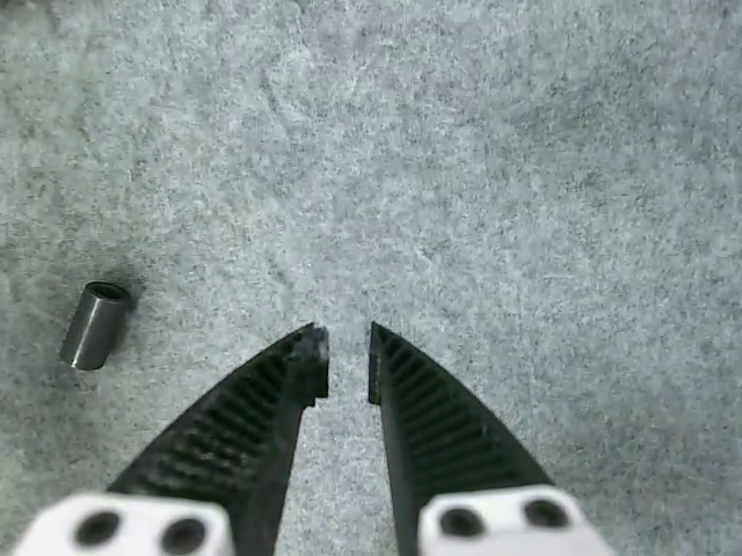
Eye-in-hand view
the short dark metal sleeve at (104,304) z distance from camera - 8 in
